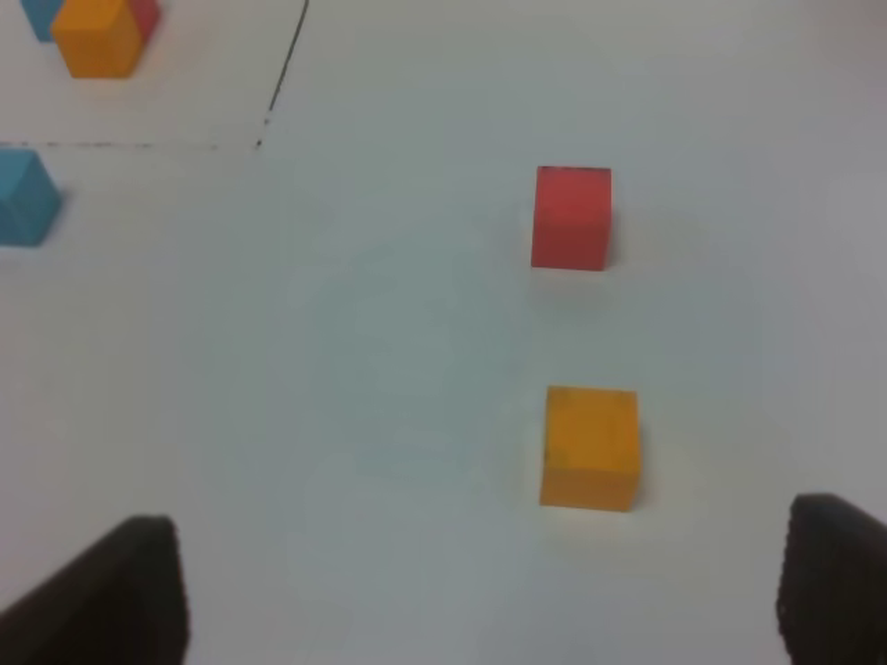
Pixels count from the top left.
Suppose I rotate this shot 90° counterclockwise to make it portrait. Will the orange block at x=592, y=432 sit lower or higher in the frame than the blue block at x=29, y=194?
higher

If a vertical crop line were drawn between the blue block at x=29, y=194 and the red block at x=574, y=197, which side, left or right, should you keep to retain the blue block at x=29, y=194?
left

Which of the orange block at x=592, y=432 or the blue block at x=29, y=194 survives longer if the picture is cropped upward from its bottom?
the blue block

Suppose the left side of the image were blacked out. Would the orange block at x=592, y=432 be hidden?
no

